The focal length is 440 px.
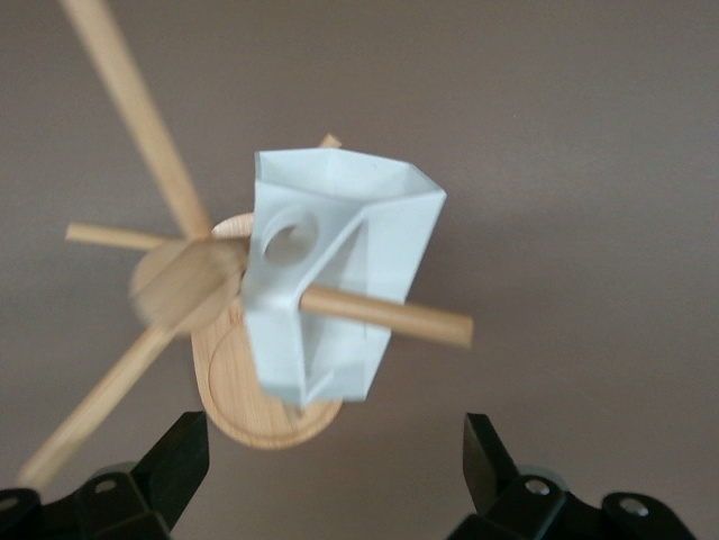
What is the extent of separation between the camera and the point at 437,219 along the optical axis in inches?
16.72

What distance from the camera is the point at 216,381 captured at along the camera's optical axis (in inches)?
15.61

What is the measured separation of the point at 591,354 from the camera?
18.35 inches

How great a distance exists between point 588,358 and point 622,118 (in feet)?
0.83

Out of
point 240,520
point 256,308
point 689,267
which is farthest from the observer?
point 689,267

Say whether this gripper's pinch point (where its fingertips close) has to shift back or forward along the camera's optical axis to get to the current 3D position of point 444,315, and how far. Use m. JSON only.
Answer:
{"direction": "back", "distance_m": 0.026}

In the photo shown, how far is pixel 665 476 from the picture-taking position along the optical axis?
1.625 ft

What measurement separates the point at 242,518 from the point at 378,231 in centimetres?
38.6

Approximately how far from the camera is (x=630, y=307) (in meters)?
0.47

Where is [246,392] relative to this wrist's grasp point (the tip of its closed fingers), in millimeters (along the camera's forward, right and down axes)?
(237, -97, 46)

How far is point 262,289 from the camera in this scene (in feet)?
0.46

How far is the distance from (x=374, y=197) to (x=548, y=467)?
1.454 ft

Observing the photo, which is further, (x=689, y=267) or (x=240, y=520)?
(x=689, y=267)

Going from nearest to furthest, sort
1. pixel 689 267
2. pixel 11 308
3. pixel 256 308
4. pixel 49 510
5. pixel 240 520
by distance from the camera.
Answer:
pixel 49 510
pixel 256 308
pixel 11 308
pixel 240 520
pixel 689 267

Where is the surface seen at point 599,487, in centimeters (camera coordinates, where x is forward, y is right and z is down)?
(48.3, 26.4, 23.8)

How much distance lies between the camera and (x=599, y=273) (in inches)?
18.07

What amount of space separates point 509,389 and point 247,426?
0.873ft

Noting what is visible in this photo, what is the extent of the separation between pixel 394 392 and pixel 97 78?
1.270 ft

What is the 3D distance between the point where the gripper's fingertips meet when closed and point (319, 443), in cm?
28.3

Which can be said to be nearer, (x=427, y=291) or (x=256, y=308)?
(x=256, y=308)

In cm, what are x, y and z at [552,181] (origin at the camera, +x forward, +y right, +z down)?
(44.0, 19.2, -9.5)

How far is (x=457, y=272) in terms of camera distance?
433mm

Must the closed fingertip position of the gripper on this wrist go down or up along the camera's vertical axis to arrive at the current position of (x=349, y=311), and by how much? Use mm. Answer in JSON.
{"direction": "up", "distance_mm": 50}

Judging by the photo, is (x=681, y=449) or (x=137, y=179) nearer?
(x=137, y=179)

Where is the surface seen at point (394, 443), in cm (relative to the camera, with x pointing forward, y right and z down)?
(43.8, 3.2, 17.0)

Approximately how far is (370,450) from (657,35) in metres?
0.52

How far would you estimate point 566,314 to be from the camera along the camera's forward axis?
0.46 metres
